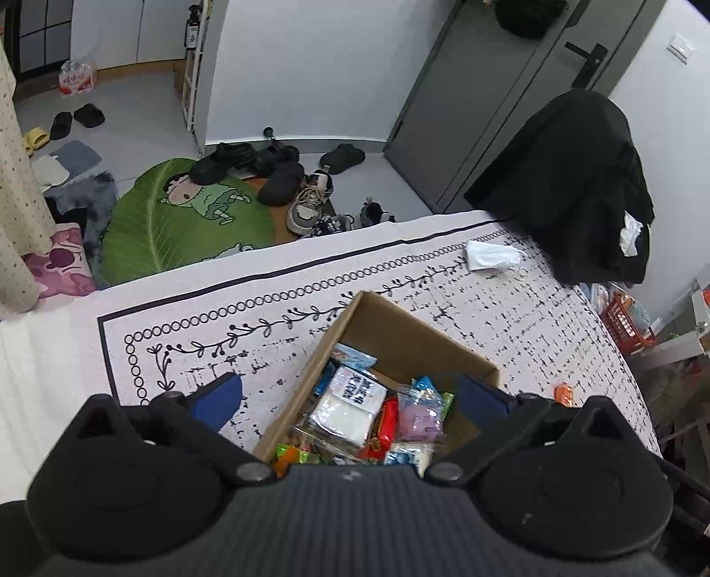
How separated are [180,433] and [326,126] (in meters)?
1.486

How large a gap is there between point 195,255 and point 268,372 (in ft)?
2.346

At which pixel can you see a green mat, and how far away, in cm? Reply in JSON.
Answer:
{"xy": [178, 231], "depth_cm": 91.6}

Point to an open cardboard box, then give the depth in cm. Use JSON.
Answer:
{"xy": [400, 331], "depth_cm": 30.4}

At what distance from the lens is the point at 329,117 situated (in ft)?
4.229

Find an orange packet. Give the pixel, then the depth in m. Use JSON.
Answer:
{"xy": [565, 394], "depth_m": 0.392}

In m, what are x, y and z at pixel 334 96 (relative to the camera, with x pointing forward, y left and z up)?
(1.201, 0.072, 0.840)

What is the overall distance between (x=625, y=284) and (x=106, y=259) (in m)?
1.473

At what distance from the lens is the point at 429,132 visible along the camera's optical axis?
4.399 ft

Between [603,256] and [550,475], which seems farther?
[603,256]

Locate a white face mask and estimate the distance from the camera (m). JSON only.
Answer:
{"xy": [493, 255], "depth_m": 0.489}

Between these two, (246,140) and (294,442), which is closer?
(294,442)

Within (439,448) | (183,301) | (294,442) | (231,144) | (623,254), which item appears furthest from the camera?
(231,144)

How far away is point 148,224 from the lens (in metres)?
0.886

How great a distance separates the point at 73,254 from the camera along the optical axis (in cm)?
62.1

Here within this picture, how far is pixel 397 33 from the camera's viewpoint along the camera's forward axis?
1.032 metres

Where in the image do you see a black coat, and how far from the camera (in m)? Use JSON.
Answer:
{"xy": [573, 187], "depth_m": 0.483}

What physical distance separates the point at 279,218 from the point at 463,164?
783 mm

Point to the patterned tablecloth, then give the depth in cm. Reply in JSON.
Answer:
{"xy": [249, 329], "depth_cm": 33.3}

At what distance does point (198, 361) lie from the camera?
29.6cm

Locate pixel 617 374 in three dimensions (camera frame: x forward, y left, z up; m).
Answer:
(0.479, -0.524, -0.152)

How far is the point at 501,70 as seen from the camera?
955 millimetres

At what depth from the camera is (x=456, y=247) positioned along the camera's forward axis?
0.521m
